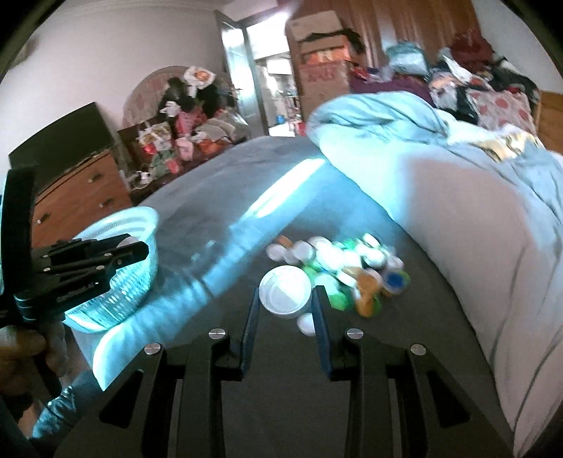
Looking at this photo, what's the depth of point (434, 316)? (Unit: centimetres) Format: JSON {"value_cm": 23.6}
Between point (255, 387) and point (114, 148), which is at greater depth? Format: JSON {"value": "point (114, 148)"}
Does point (165, 230) or point (130, 357) sit farther from the camera? Format: JSON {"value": "point (165, 230)"}
Depth estimate for point (213, 82), please. (Unit: centimetres) Format: JSON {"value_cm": 168.0}
Let me check the distance from point (449, 128) to point (434, 316). (Unit: centimetres) Format: JSON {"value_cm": 80.3}
